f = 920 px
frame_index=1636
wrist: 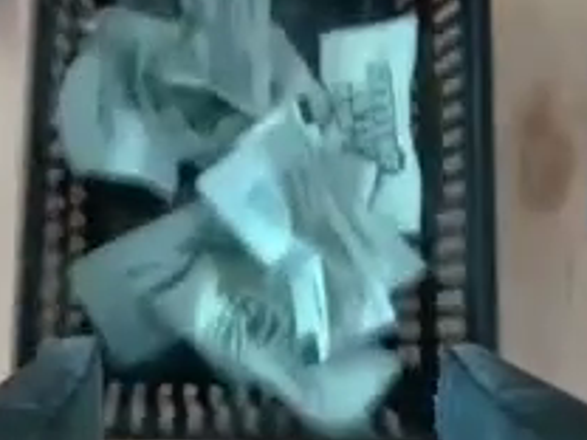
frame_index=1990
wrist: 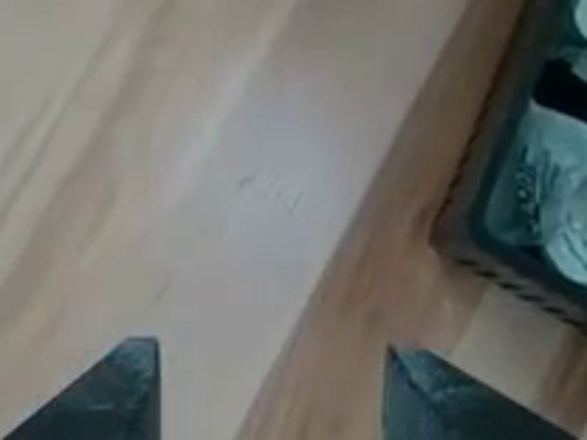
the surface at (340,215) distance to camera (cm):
26
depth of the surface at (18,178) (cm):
23
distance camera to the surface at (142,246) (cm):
24
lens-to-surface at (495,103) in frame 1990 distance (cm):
24
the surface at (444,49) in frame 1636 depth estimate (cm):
25
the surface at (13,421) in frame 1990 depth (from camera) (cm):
22
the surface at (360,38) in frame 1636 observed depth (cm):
27
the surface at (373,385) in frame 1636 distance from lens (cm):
23
